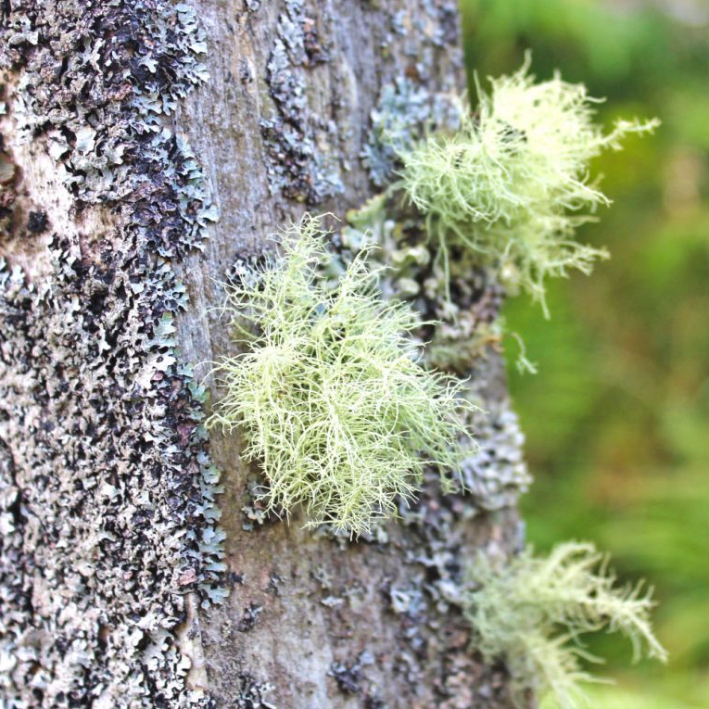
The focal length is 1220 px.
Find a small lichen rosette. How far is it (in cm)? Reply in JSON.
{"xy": [335, 389], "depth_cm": 20.8}
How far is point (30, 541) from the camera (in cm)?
22.1
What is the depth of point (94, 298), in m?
0.207
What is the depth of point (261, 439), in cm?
20.4
